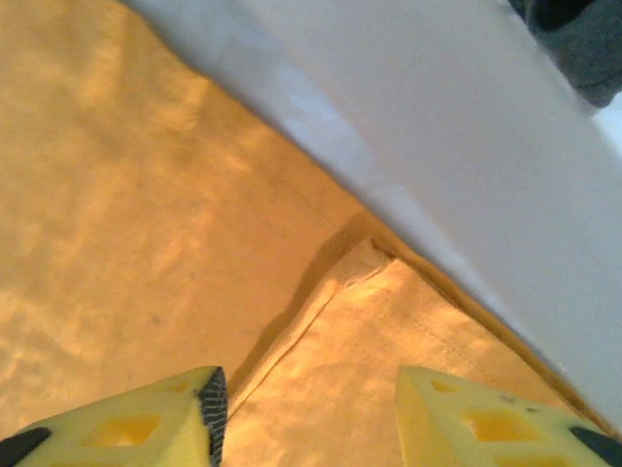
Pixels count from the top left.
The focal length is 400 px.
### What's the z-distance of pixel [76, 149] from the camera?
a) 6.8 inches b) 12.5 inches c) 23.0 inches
a

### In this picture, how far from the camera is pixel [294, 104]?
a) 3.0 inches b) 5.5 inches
b

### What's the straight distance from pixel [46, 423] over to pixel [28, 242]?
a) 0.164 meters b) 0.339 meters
a

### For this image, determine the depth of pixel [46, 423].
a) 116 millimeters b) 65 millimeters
b

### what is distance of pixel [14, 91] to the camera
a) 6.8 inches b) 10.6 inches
a

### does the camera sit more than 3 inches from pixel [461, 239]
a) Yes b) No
a

